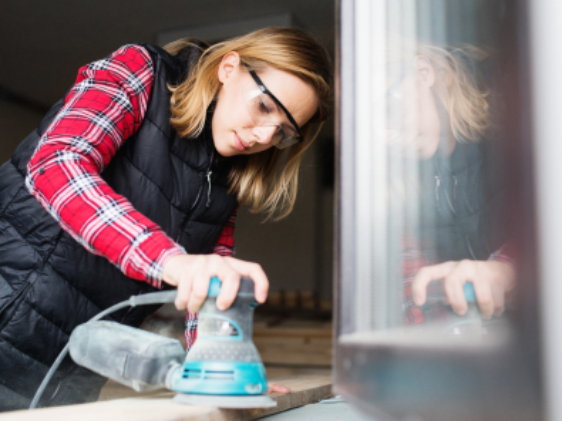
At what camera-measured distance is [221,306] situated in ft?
2.73

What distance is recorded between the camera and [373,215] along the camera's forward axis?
0.65 meters

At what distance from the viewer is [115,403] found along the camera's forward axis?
841 mm

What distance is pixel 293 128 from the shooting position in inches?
50.6

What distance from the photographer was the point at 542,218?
1.04 ft

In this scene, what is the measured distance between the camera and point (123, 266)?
90 centimetres

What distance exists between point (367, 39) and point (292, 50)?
0.62 metres

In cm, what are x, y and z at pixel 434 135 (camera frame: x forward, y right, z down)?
(56, 15, -7)

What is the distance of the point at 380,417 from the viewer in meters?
0.57

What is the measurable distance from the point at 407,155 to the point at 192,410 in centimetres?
44

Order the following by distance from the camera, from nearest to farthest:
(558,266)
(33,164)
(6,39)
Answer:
(558,266), (33,164), (6,39)

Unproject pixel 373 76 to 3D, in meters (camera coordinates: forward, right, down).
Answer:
(0.66, 0.11, -0.16)

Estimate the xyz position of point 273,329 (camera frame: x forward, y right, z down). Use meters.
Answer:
(3.98, -0.05, 0.84)

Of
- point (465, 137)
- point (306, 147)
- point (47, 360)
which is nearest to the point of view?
point (465, 137)

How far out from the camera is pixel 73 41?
4.15 metres

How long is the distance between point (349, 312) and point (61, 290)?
73 cm

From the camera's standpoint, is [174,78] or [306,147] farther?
[306,147]

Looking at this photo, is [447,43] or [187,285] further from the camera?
[187,285]

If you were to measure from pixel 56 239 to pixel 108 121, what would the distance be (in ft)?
0.92

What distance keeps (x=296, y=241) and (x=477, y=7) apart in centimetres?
548

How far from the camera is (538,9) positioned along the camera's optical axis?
325mm

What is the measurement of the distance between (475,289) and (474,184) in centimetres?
8

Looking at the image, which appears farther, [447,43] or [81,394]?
[81,394]
